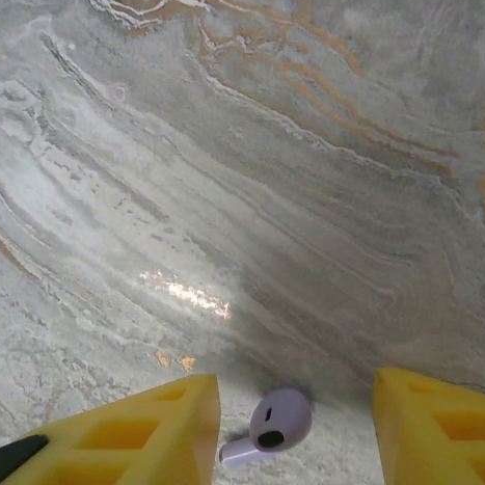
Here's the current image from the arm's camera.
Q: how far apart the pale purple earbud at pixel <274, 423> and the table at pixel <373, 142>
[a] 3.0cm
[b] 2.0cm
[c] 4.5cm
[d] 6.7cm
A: [d]
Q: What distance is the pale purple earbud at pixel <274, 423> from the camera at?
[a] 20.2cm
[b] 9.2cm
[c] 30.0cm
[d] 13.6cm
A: [b]
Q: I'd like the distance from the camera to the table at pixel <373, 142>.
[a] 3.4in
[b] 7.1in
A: [a]
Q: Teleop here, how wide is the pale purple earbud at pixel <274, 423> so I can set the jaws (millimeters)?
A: 12mm.
